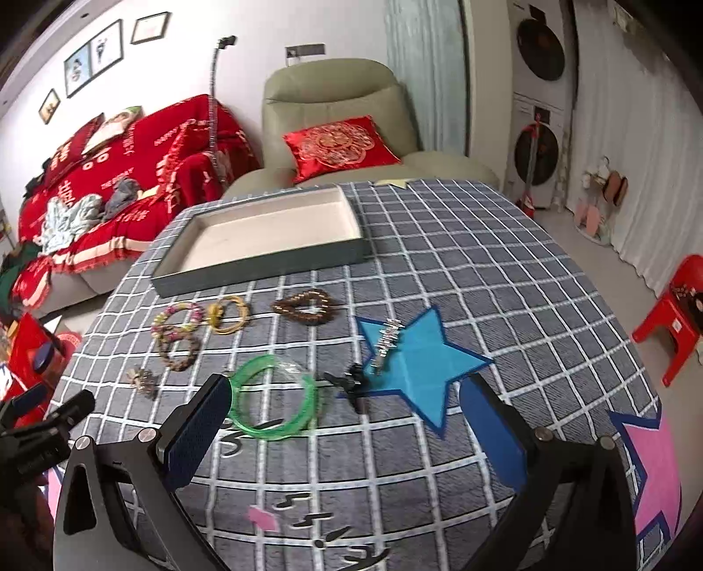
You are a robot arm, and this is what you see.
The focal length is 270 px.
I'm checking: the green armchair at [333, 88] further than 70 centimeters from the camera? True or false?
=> True.
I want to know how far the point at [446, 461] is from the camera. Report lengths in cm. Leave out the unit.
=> 15.5
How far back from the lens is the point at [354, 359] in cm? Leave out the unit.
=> 23.1
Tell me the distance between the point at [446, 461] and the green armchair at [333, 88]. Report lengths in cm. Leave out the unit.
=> 149.8
